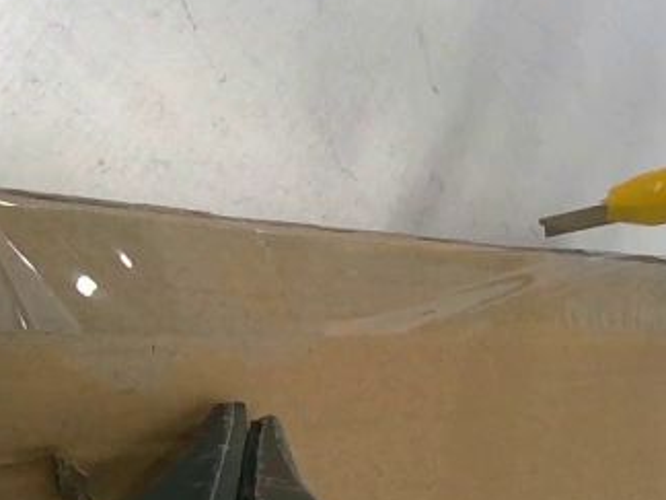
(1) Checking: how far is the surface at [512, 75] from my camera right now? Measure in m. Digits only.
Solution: 0.330
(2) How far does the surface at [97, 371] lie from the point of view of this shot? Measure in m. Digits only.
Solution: 0.143
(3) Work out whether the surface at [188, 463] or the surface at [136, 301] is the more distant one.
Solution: surface at [136, 301]
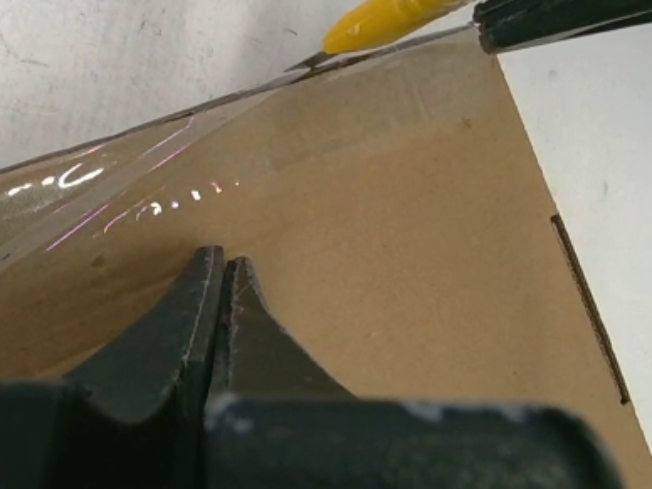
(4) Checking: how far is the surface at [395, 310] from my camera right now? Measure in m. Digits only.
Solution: 0.235
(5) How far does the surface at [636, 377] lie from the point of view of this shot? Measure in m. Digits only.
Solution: 0.309
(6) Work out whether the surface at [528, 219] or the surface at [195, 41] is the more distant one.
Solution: surface at [528, 219]
